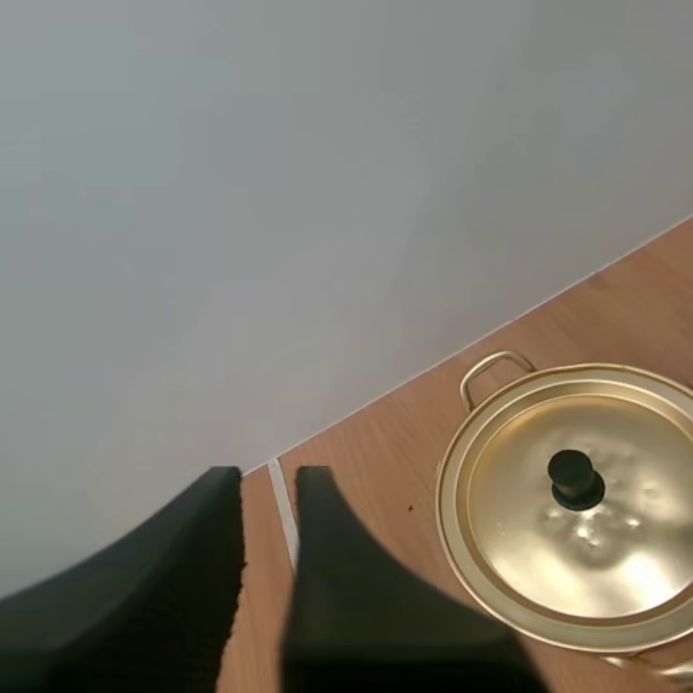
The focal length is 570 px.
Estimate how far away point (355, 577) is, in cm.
7.1
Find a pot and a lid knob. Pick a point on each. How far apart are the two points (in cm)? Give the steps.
Pot: pixel (603, 508), depth: about 30.3 cm
Lid knob: pixel (577, 488), depth: about 29.8 cm
Offset across the image: about 2.1 cm
Depth offset = 30.3 - 29.8 = 0.5 cm
Distance = sqrt(offset across the image^2 + depth offset^2) = sqrt(2.1^2 + 0.5^2) = 2.2 cm
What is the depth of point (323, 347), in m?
0.474
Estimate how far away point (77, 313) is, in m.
0.390
